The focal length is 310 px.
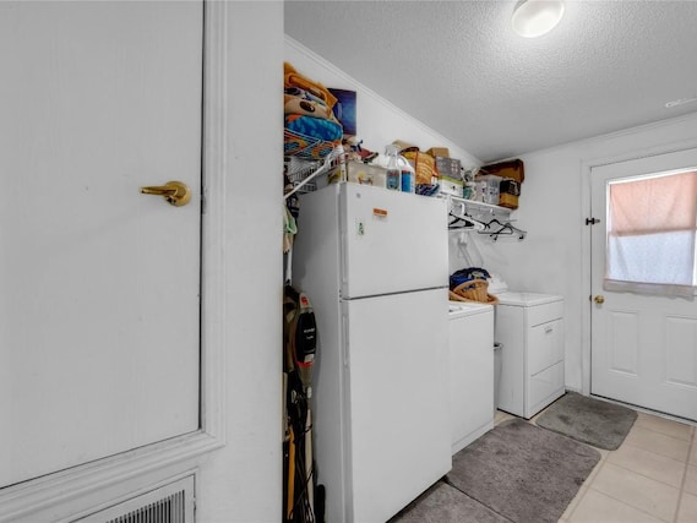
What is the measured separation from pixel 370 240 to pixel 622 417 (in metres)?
2.75

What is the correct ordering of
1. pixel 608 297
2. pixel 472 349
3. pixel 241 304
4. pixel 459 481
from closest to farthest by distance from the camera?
pixel 241 304
pixel 459 481
pixel 472 349
pixel 608 297

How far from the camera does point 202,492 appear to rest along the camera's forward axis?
32.2 inches

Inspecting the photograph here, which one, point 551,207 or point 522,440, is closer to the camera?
point 522,440

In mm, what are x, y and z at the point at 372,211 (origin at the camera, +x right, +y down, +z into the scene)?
(115, -229, 1386)

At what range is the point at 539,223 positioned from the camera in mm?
3067

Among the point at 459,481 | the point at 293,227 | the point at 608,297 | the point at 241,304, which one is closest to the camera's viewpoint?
the point at 241,304

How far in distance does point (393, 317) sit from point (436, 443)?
2.64 feet

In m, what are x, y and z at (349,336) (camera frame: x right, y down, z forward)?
(0.01, 0.32, 1.30)

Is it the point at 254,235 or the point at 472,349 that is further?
the point at 472,349

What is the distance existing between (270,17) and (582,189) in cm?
309

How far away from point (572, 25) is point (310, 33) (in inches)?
52.7

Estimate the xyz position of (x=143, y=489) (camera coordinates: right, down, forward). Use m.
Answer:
(-0.48, 0.54, 0.74)

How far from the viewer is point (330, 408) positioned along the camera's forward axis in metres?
1.38

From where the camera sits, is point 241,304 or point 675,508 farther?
point 675,508

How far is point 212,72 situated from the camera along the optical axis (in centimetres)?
85

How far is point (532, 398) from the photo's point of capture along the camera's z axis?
241 cm

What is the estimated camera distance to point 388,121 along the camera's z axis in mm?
2313

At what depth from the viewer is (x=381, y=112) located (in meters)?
2.26

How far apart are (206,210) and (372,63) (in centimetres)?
156

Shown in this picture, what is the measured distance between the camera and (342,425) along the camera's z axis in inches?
52.0

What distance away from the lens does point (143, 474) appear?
2.42 feet

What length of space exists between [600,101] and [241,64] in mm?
2565
